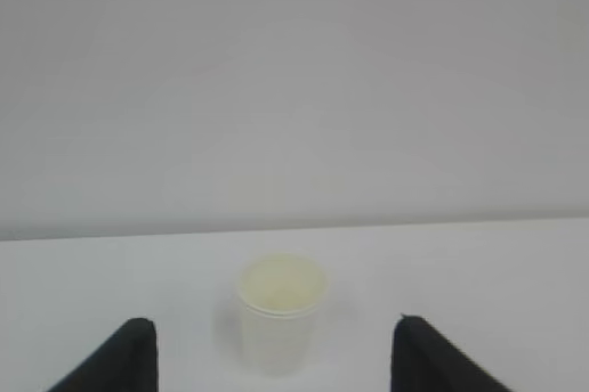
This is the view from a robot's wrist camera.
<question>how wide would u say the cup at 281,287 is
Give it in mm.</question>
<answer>59 mm</answer>
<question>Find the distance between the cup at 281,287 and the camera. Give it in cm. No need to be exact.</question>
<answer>45 cm</answer>
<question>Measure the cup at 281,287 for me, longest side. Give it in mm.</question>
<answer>96 mm</answer>
